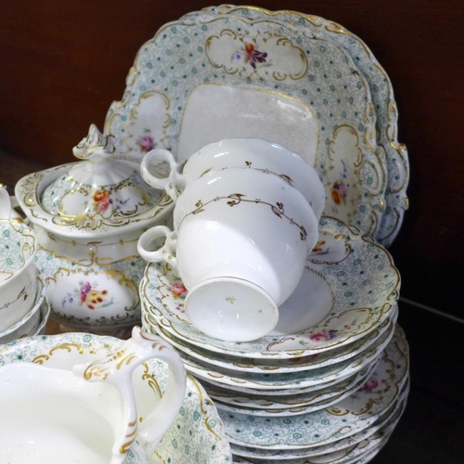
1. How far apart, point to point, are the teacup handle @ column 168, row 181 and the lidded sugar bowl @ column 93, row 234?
6.9 centimeters
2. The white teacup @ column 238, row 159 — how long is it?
12.1 centimeters
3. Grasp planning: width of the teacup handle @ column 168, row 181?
3.0 centimeters
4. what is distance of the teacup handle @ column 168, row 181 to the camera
66.8 centimeters
